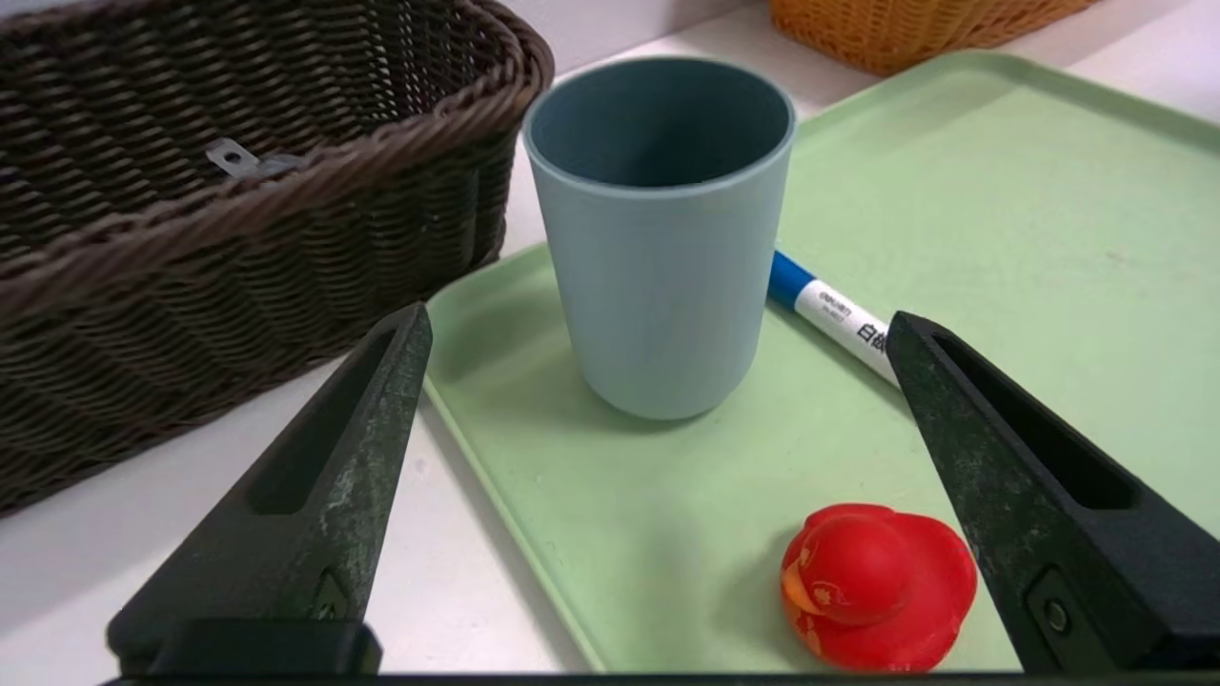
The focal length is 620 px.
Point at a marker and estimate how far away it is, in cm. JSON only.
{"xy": [840, 318], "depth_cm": 23.4}
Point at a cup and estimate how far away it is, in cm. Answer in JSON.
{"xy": [661, 237], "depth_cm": 15.3}
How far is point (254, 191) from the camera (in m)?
0.17
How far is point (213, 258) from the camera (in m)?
0.18
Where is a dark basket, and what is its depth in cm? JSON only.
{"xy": [237, 219], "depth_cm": 16.9}
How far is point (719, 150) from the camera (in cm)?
19.7
